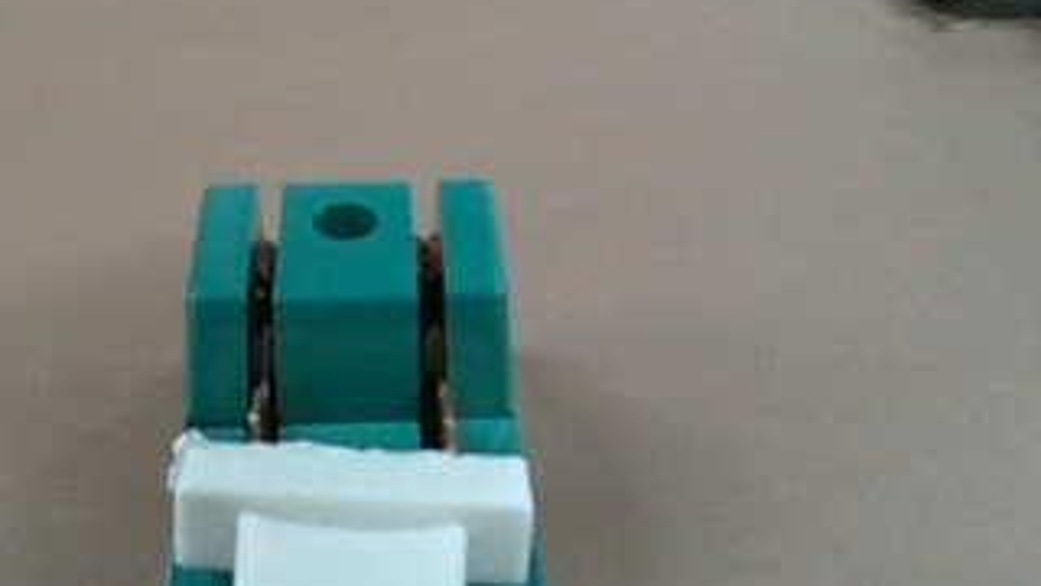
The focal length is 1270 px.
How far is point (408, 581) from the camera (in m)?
0.122
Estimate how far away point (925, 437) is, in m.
0.200
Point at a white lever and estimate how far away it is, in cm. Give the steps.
Pixel: (349, 535)
Endpoints: (173, 532), (530, 556)
Size in pixels = sqrt((530 - 173)**2 + (556 - 532)**2) = 358 px
Actual size ~ 3.7 cm
Depth = focal length * actual size / size in pixels = 1270 * 3.7 / 358 = 13.1 cm
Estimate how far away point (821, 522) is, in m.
0.186
